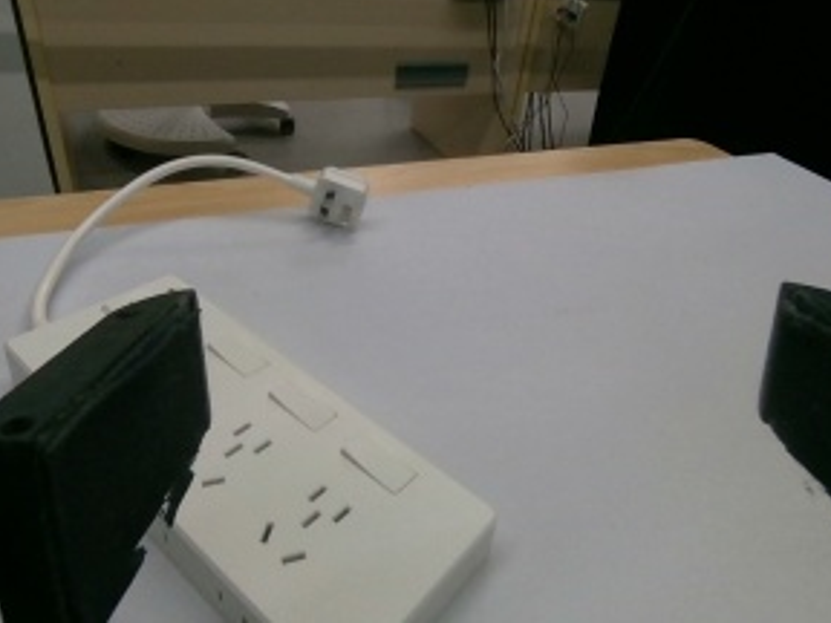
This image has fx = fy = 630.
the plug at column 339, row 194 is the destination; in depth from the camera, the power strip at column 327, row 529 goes farther
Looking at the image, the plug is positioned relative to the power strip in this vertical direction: up.
